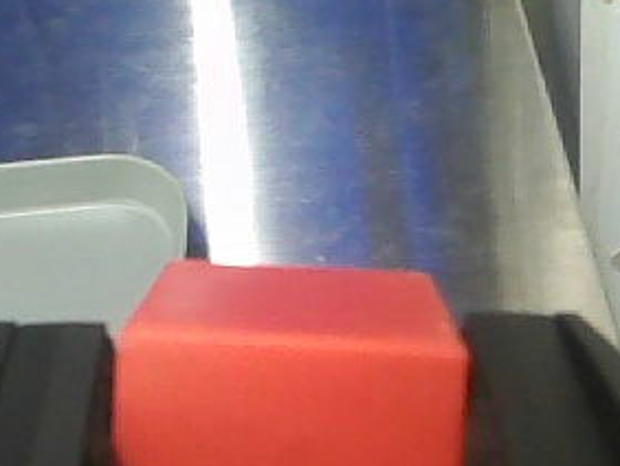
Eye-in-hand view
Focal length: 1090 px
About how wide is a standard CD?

A standard CD is about 12 cm across.

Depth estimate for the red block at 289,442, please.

roughly 10.4 cm

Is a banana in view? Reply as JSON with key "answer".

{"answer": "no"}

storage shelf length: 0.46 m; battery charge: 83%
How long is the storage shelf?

0.46 m

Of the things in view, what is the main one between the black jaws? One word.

Block

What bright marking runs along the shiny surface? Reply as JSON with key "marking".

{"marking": "white streak of glare"}

